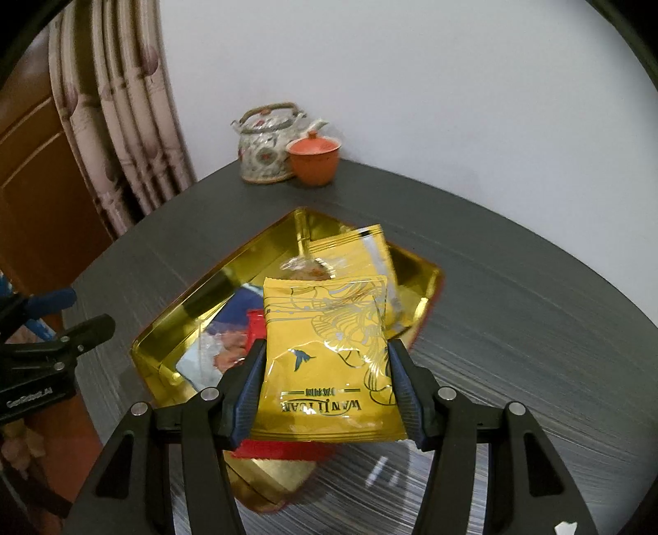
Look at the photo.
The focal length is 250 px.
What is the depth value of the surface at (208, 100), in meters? 0.551 m, roughly.
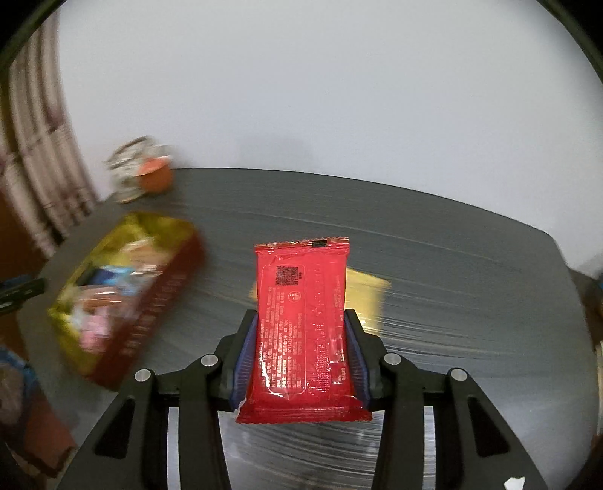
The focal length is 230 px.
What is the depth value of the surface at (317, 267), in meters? 0.131 m, roughly.
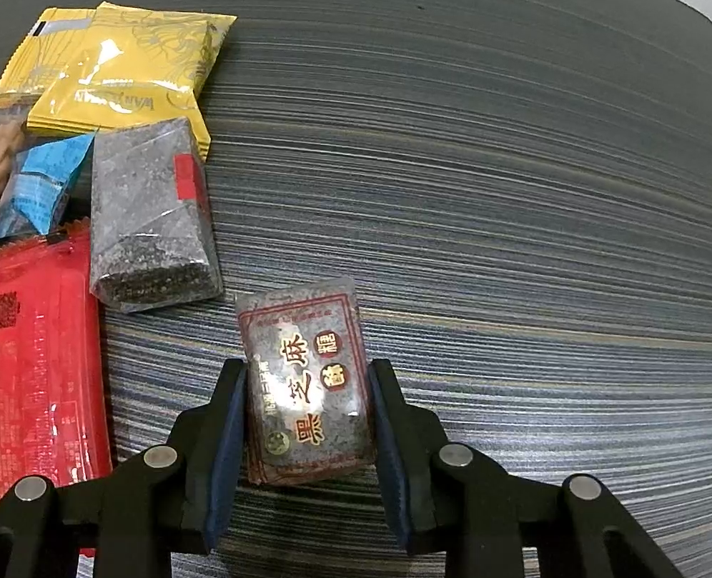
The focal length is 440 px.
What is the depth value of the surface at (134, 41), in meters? 0.138 m, roughly.
